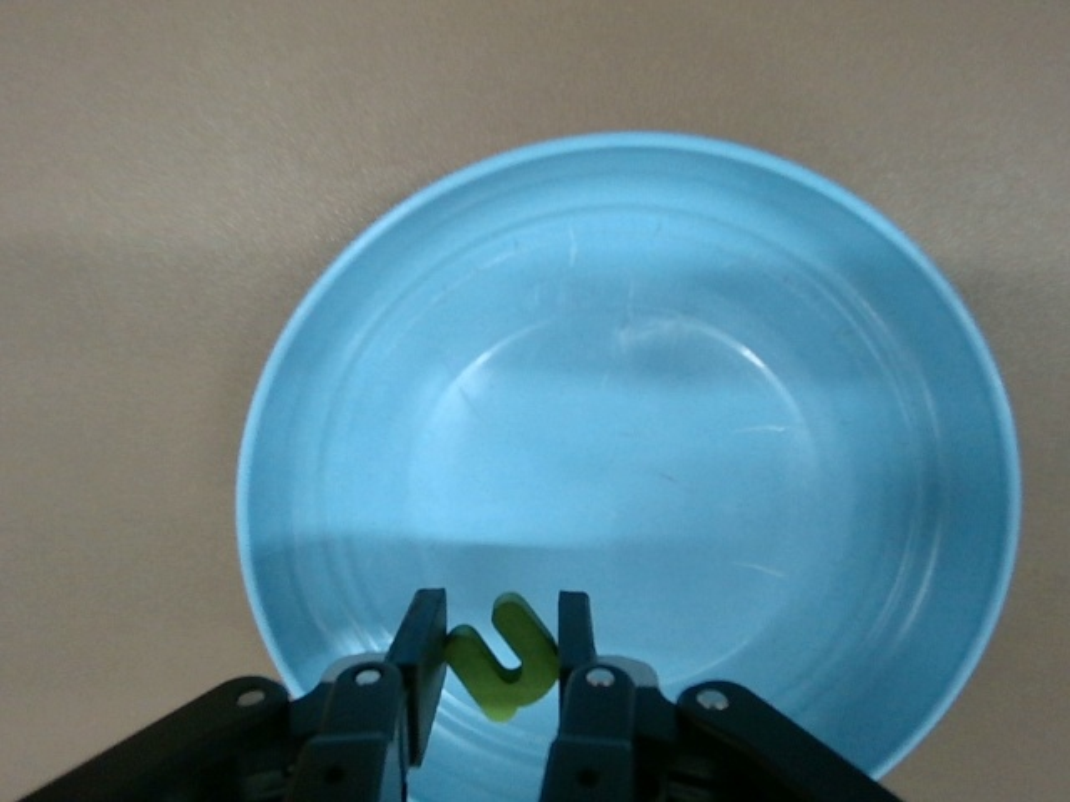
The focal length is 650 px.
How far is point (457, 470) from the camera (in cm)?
18.5
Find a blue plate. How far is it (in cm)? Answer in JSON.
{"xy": [644, 371], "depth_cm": 17.8}
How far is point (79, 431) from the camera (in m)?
0.191
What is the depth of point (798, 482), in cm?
18.4
